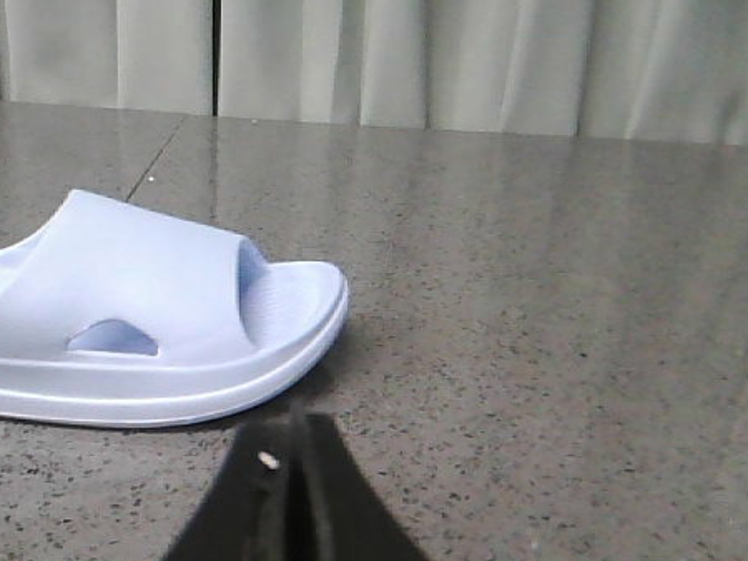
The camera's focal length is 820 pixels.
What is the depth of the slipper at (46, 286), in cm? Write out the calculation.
Physical span ≈ 7.9 cm
Edge pixels: (33, 420), (54, 212)
Span in the image = √((54 − 33)² + (420 − 212)²) = 209 px
Depth = focal length × physical span ÷ span in the image = 820 × 7.9 ÷ 209 = 31.0 cm
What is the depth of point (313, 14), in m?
0.688
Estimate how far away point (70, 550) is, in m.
0.233
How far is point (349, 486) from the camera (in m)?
0.092
